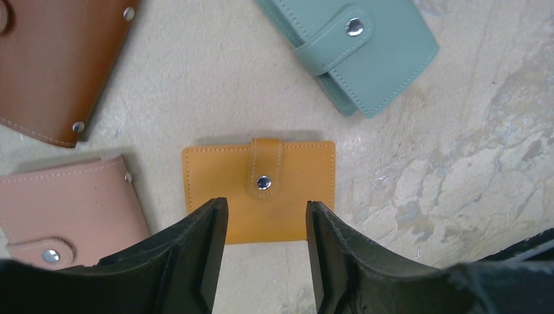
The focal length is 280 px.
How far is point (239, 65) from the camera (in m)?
0.19
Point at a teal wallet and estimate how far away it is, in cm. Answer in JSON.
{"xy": [362, 40], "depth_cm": 16.4}
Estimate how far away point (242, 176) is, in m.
0.19
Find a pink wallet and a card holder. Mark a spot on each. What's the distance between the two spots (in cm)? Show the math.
Pink wallet: at (72, 218), depth ~ 17.3 cm
Card holder: at (272, 174), depth ~ 18.9 cm
Difference in the image plane ~ 12.7 cm
Depth difference = 18.9 - 17.3 = 1.6 cm
Total distance = sqrt(difference in the image plane**2 + depth difference**2) = sqrt(12.7**2 + 1.6**2) = 12.8 cm
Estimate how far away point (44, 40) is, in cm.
14.7
